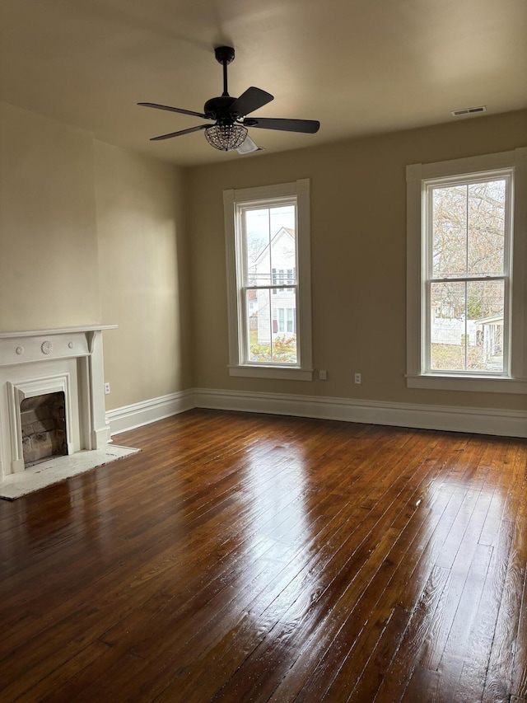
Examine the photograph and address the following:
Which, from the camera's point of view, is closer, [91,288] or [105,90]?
[105,90]

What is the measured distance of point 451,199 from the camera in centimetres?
521

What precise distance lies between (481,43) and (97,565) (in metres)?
3.86

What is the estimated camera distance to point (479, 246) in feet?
16.8

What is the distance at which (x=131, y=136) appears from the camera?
17.0ft

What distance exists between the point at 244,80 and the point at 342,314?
2641 mm

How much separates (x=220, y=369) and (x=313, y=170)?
258cm

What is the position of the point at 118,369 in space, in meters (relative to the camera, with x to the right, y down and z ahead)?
(-1.52, 0.19, 5.61)

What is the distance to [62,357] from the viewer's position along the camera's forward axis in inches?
184

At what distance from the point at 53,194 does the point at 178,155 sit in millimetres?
1762

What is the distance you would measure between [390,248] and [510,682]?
13.9ft

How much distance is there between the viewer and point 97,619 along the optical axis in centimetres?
232

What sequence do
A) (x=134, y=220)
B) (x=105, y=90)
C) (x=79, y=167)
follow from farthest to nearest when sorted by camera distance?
(x=134, y=220) → (x=79, y=167) → (x=105, y=90)

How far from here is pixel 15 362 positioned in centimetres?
420

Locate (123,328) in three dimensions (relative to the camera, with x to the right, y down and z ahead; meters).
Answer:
(-1.49, -0.24, 5.68)

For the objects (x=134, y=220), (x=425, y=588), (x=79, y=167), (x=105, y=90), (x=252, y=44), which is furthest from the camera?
(x=134, y=220)

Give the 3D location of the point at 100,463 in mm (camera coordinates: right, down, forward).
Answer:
(-1376, 947, 4543)

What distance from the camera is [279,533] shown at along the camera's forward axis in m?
3.12

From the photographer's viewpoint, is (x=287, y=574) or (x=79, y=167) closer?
(x=287, y=574)

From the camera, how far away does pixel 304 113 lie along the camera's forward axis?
185 inches

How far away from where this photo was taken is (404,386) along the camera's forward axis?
553cm

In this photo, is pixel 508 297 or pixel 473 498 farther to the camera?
pixel 508 297

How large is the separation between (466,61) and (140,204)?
3.53m
